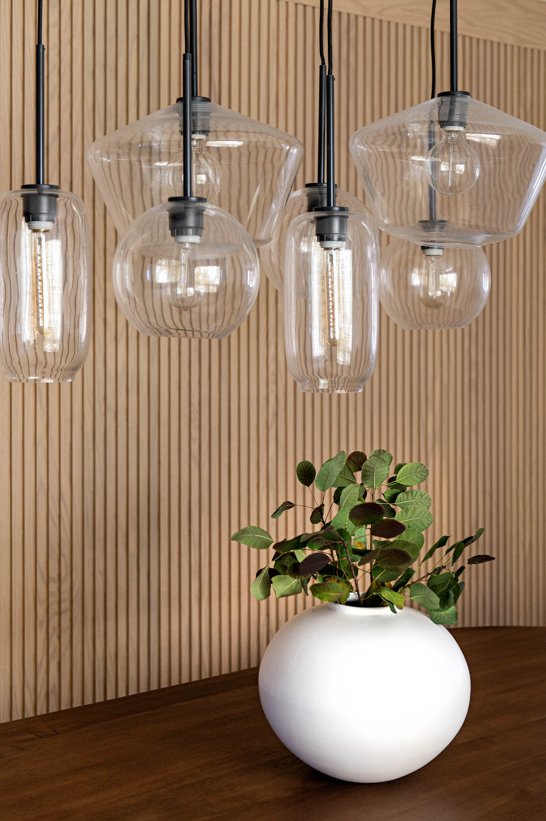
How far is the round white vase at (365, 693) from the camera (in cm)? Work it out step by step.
Opposite edges: (259, 693), (470, 693)
Actual size ≈ 32.5 cm
Size in pixels = 470 − 259 = 211 px
Focal length ≈ 1930 px
Depth = focal length × actual size ÷ size in pixels = 1930 × 32.5 ÷ 211 = 297.3 cm
